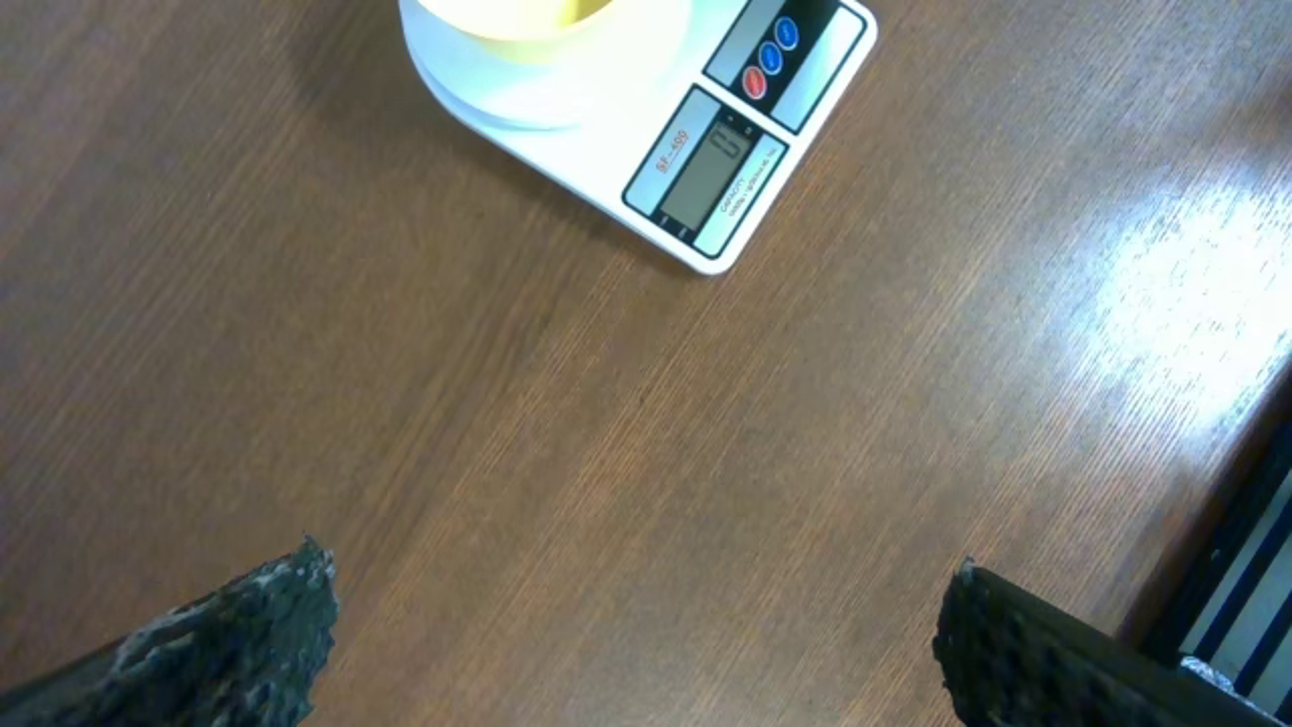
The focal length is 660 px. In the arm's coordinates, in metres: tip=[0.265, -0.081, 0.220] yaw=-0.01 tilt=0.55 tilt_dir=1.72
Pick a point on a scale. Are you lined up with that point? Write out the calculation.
Scale: pixel (671, 130)
Spot straight below the gripper: (688, 471)
Gap right in the picture ≈ -0.009 m
Gap up in the picture ≈ 0.164 m
Picture right, in the arm's axes = (cos(yaw), sin(yaw)) = (cos(-0.01), sin(-0.01)) = (1.000, -0.010)
Picture up, in the arm's axes = (-sin(yaw), cos(yaw)) = (0.010, 1.000)
Move = gap right · picture right + gap up · picture up = -0.009 · (1.000, -0.010) + 0.164 · (0.010, 1.000) = (-0.007, 0.164) m
Goal = tip + move = (0.265, -0.081) + (-0.007, 0.164) = (0.258, 0.083) m
Distance to move = √((-0.007)² + 0.164²) = 0.164 m
Lined up (within 0.02 m)? 0.164 ≥ 0.02, so no
